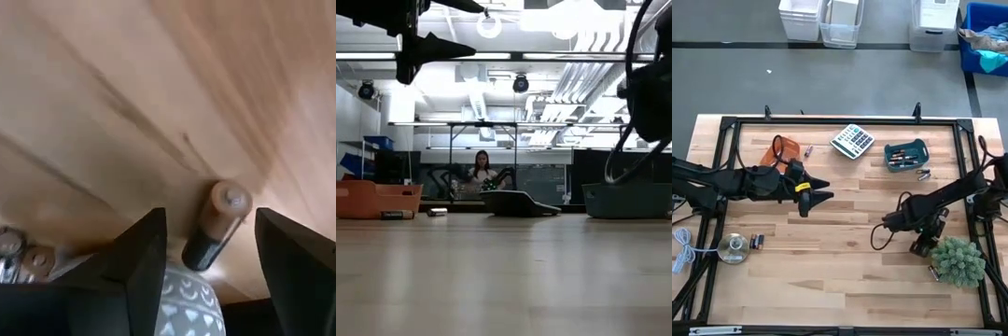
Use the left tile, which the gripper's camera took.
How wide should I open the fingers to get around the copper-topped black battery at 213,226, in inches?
0.5 inches
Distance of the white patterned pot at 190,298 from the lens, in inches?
5.1 inches
